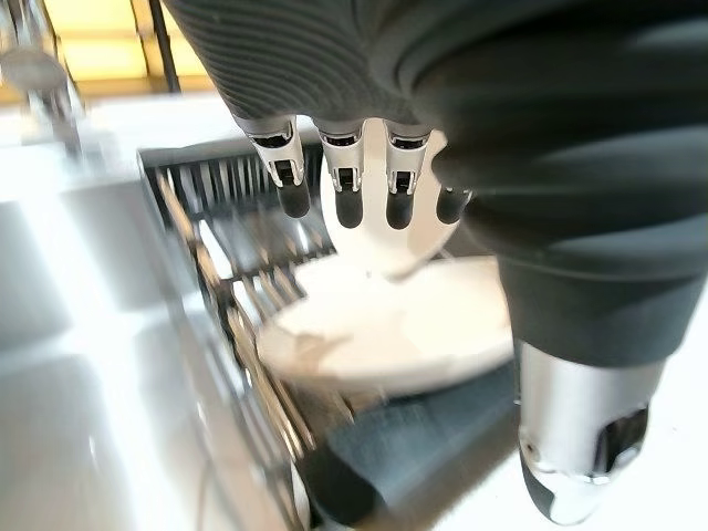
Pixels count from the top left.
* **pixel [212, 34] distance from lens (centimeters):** 6.3
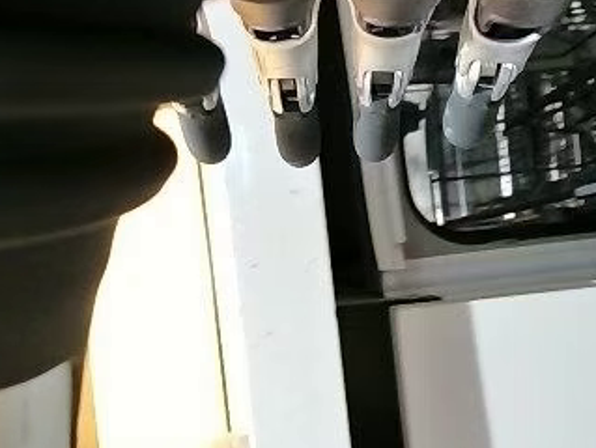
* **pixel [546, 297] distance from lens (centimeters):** 24.0
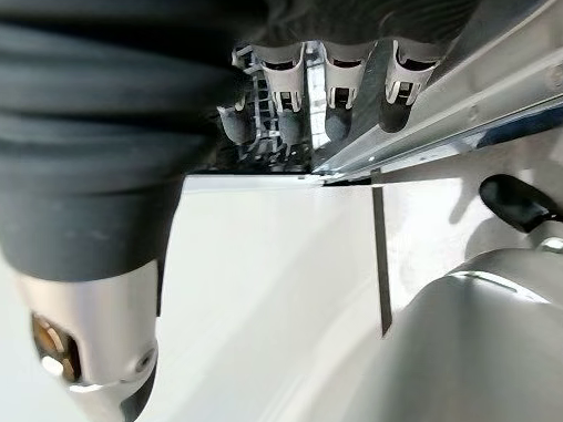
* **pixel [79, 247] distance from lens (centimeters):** 5.6
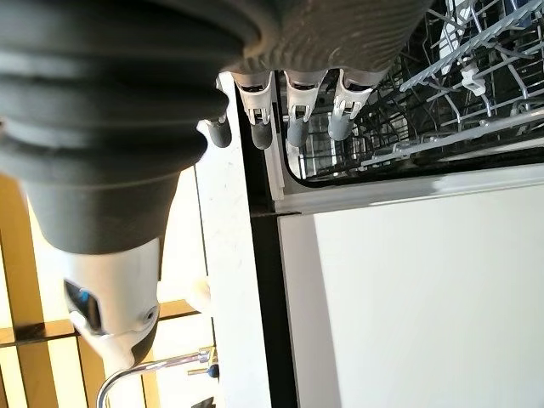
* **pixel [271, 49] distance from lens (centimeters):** 6.6
